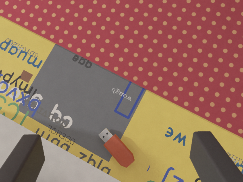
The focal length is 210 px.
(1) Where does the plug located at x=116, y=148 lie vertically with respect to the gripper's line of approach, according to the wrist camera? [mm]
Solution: Down 60 mm
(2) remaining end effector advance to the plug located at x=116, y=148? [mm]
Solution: Approx. 74 mm
